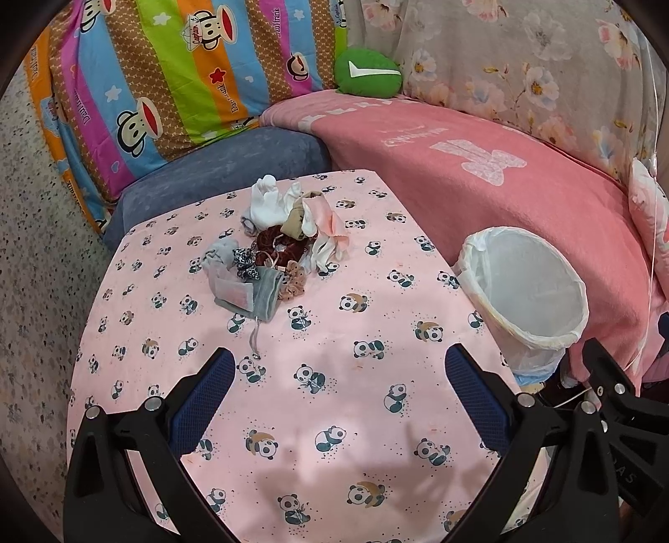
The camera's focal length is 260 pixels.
At what distance from the camera does the point at (443,98) appear?
(1) 95.5 centimeters (2) 205.2 centimeters
Answer:
1
What's the as-the-crow-flies distance from the point at (219,150) to the point at (389,117)?
(1) 124.2 centimeters (2) 63.2 centimeters (3) 88.6 centimeters
Answer:
2
Tell which is farther away: the point at (204,459) or the point at (307,314).
(1) the point at (307,314) (2) the point at (204,459)
Answer:
1
The point at (199,379) is how far from the camera?
(1) 8.0 centimeters (2) 3.9 centimeters (3) 34.1 centimeters (4) 16.6 centimeters
Answer:
1
What's the depth to the point at (219,150)?
(1) 81.4 centimeters (2) 46.8 centimeters
Answer:
1
Report the depth value at the point at (389,117).
(1) 35.1 centimeters (2) 166.5 centimeters (3) 76.4 centimeters
Answer:
3
Need depth of the point at (339,326) from the camera.
(1) 17.5 centimeters (2) 30.3 centimeters
Answer:
2
